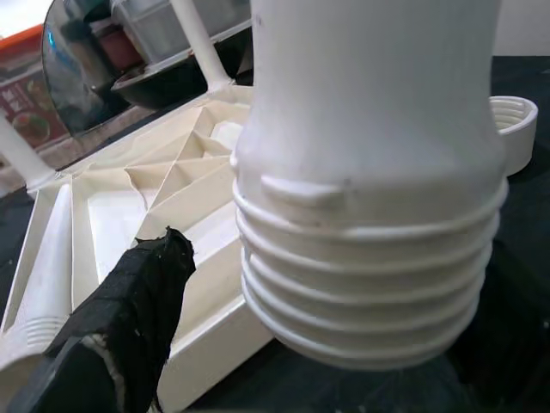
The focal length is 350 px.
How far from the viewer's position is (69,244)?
1.066ft

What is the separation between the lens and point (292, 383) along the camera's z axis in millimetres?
166

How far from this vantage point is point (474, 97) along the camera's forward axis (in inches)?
2.07

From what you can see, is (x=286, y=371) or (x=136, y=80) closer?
(x=286, y=371)

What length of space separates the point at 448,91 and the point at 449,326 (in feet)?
0.136

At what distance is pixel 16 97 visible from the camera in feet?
3.066

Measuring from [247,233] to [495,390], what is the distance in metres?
0.055

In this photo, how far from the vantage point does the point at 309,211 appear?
0.171 ft

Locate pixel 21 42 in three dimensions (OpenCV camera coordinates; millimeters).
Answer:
(-666, -429, 909)

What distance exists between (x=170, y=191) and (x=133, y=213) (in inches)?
2.01

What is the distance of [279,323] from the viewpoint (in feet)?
0.215

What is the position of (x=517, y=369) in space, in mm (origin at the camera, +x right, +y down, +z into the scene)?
(43, 29, 62)

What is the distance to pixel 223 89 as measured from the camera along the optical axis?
1.831 ft

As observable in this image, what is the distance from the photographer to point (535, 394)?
6.0 cm

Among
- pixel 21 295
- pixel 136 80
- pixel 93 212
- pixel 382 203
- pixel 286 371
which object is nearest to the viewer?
pixel 382 203

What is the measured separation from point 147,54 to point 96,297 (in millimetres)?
777

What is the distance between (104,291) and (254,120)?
0.142ft

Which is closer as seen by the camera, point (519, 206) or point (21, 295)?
point (519, 206)

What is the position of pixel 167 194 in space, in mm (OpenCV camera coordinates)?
(-106, -12, 336)

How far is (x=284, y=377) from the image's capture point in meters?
0.170

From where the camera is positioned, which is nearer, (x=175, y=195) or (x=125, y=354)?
(x=125, y=354)

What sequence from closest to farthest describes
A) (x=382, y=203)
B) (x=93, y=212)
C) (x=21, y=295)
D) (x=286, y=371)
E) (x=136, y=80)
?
(x=382, y=203), (x=286, y=371), (x=21, y=295), (x=93, y=212), (x=136, y=80)

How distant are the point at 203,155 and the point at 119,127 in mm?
727
